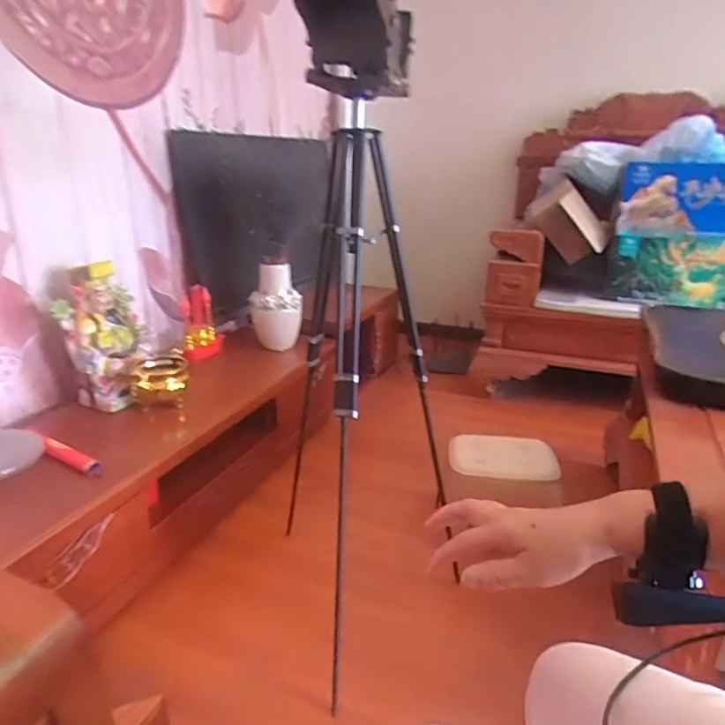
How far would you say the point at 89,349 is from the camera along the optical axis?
1.390m

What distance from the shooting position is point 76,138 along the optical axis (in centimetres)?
151.3

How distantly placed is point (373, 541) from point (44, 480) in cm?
76.2

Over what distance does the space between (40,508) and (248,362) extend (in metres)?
0.802

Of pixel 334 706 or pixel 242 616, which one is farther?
pixel 242 616

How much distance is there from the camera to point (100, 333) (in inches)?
56.08

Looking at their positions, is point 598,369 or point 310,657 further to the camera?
point 598,369

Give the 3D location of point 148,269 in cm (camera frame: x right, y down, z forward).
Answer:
(-70.7, -30.8, 180.1)

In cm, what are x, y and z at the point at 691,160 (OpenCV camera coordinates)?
(137.0, -84.4, 227.2)

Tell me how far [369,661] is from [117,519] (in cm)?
63.5

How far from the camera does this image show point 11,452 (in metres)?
1.194

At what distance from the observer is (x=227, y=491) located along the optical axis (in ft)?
5.059

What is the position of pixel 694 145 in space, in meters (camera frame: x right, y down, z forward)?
(1.409, -0.919, 2.312)

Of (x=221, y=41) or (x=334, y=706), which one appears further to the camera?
(x=221, y=41)

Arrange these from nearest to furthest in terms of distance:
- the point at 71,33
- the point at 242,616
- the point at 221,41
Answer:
the point at 242,616
the point at 71,33
the point at 221,41

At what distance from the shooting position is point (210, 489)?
1522 millimetres

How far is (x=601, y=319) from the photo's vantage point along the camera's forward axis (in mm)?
2177

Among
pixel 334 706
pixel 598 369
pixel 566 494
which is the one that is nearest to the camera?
pixel 334 706

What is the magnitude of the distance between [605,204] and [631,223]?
51.1 centimetres

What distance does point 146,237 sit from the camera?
177.8 centimetres

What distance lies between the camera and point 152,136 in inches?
69.08

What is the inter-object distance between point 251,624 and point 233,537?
32.0 cm

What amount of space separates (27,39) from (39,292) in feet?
2.124
